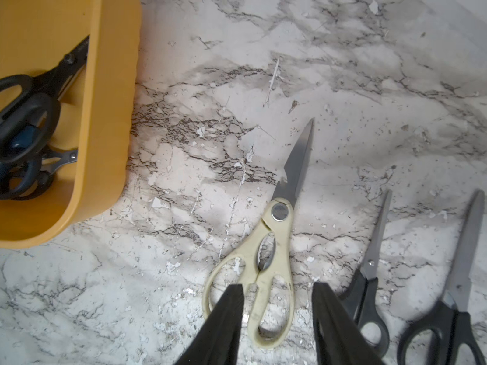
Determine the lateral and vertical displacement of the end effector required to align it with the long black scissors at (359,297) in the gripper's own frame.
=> right by 7.4 cm and down by 7.5 cm
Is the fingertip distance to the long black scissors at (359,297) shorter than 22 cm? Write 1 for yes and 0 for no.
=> 1
